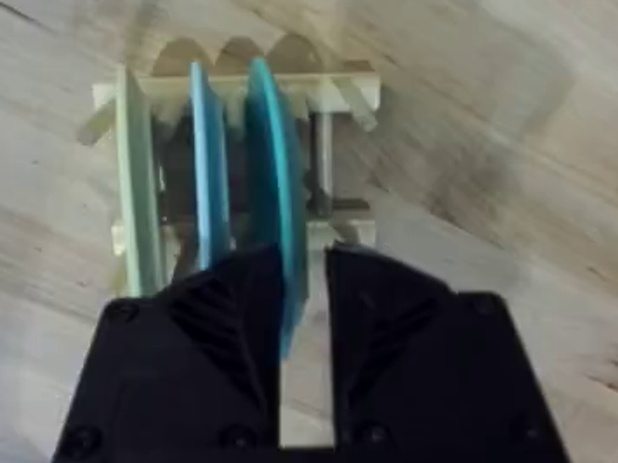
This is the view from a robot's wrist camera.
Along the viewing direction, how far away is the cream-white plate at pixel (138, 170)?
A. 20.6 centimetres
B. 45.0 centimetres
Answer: A
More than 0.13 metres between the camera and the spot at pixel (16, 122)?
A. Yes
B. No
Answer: A
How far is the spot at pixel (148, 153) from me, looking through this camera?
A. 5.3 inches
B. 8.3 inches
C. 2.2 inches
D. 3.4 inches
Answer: B
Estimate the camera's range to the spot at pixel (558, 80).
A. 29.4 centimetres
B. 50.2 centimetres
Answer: A
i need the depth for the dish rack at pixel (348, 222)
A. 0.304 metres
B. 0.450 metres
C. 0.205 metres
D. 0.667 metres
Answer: A
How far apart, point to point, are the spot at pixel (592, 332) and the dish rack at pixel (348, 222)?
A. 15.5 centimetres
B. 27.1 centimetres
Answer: A
